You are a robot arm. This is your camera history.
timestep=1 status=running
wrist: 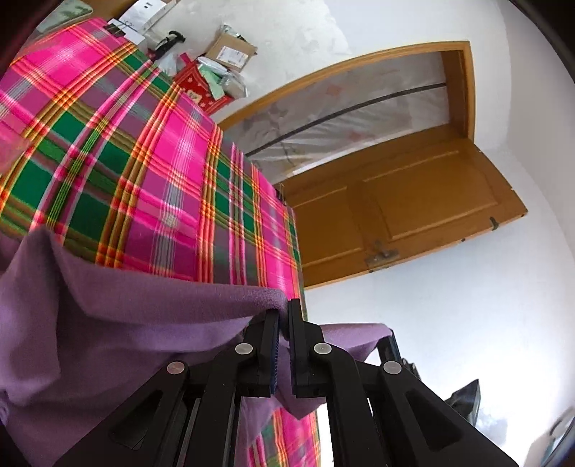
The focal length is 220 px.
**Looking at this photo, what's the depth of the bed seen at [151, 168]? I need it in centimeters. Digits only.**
23.4

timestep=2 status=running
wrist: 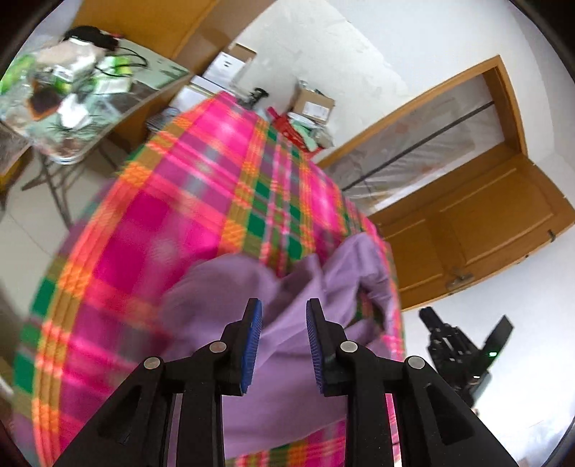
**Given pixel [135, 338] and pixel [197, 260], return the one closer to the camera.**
pixel [135, 338]

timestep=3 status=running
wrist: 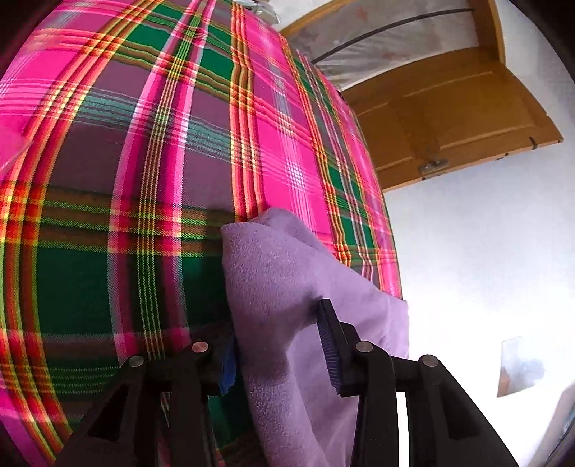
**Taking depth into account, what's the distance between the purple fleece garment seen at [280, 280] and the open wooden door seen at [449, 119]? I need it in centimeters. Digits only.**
146.7

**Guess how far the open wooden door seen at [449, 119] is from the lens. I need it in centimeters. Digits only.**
89.0

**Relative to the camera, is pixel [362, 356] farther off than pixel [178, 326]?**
No

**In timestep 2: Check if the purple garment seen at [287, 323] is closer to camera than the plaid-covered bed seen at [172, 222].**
Yes

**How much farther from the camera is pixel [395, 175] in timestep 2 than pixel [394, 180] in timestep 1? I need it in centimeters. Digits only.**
34.4

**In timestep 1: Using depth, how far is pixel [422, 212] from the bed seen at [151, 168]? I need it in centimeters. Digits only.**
131.1

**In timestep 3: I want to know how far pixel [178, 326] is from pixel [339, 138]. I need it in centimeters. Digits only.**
38.1

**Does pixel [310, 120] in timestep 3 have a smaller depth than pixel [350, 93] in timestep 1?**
Yes

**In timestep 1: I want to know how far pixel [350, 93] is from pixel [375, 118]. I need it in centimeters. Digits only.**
30.1

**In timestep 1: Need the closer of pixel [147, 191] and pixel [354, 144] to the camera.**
pixel [147, 191]

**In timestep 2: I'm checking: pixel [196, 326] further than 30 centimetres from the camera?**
No

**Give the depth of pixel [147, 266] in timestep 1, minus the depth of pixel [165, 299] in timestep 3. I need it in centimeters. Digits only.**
10.7

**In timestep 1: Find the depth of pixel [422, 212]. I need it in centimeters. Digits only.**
111.5

